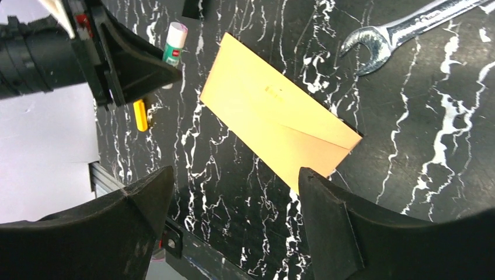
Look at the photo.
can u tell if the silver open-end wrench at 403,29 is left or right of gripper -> right
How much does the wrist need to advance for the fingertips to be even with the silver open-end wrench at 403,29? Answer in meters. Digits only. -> 0.133
